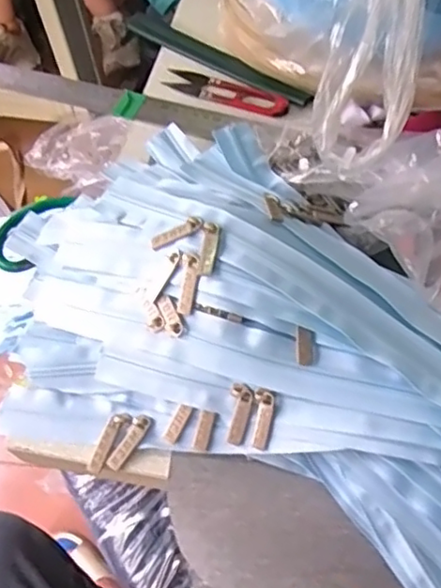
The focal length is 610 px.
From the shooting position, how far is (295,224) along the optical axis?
418 millimetres

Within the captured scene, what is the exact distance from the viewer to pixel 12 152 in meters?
1.477

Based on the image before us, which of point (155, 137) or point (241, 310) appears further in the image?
point (155, 137)

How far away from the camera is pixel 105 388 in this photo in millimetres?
410

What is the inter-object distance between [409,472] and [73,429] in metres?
0.214

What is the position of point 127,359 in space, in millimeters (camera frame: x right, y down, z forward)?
(-61, 42, 401)

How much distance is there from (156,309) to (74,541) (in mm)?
784

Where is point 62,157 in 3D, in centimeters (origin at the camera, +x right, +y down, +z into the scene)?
(-31.9, -27.6, 125.1)

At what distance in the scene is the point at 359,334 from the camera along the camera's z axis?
36.1cm

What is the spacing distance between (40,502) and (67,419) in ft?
2.606

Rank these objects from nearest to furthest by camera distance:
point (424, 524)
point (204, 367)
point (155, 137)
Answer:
point (424, 524)
point (204, 367)
point (155, 137)

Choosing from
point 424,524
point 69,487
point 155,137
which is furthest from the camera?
point 69,487

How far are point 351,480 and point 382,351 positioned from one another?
78 millimetres

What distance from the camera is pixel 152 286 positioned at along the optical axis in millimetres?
403

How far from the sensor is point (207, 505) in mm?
384

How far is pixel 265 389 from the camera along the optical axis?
372 millimetres

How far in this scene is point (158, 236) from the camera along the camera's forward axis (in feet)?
1.335

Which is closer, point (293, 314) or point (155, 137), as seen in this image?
point (293, 314)

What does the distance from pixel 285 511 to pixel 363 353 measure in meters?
0.110

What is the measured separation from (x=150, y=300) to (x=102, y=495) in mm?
723

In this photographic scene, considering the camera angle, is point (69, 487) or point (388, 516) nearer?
point (388, 516)

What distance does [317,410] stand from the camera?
0.362 metres

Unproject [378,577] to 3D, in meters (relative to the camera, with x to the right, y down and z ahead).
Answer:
(0.094, 0.168, 0.361)
